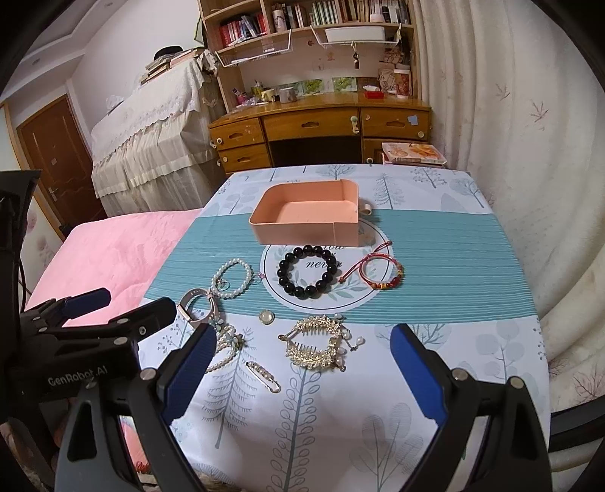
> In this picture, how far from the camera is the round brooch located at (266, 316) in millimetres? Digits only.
297
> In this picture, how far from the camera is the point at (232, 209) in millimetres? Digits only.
498
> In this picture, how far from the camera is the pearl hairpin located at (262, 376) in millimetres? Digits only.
244
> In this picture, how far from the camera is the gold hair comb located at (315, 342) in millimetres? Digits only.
264
